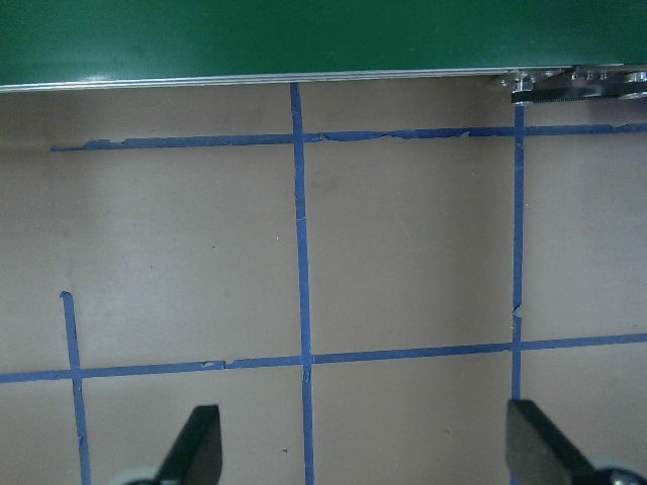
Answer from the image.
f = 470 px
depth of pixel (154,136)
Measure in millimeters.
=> 478
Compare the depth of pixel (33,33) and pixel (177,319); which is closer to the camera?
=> pixel (33,33)
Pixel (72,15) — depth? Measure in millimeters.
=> 395
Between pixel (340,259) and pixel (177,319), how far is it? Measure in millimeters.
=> 186
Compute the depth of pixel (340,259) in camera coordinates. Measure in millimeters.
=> 508
